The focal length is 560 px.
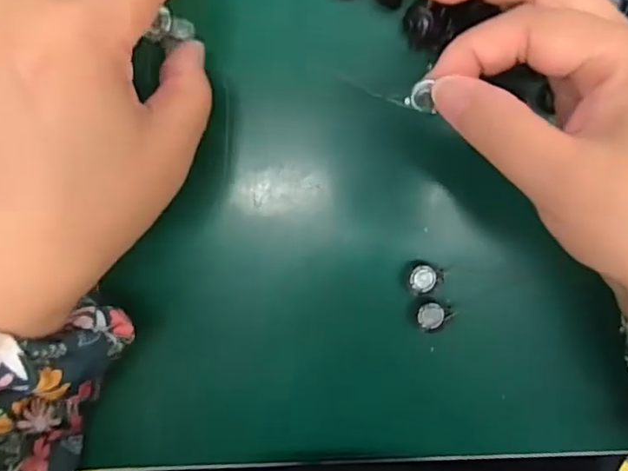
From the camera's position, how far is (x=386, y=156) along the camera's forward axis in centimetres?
28.9

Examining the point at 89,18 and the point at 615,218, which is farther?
the point at 89,18

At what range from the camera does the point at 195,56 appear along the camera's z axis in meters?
0.233

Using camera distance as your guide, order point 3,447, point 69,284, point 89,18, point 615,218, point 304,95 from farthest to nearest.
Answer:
point 304,95, point 3,447, point 69,284, point 89,18, point 615,218

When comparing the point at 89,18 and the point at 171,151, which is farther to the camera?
the point at 171,151

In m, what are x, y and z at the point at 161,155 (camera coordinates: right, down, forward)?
(-0.050, -0.027, 0.207)

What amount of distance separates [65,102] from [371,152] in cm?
15.0

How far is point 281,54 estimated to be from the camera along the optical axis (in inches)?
10.74

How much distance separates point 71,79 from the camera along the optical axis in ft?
0.586

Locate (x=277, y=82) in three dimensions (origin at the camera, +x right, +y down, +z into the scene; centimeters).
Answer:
(-1.5, -7.3, 27.8)

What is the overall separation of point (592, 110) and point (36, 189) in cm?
16.8

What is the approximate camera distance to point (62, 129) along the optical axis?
180 mm

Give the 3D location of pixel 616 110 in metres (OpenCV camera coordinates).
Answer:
(0.091, -0.038, 0.158)

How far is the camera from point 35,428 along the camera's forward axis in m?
0.229

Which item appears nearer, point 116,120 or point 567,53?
point 567,53

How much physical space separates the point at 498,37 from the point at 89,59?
123 millimetres

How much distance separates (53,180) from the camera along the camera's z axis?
0.183 m

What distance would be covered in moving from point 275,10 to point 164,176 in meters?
0.104

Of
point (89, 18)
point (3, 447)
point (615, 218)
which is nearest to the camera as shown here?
point (615, 218)

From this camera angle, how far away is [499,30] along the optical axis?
0.173m

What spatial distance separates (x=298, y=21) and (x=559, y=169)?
0.509ft

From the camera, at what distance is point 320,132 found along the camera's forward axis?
28.7 cm
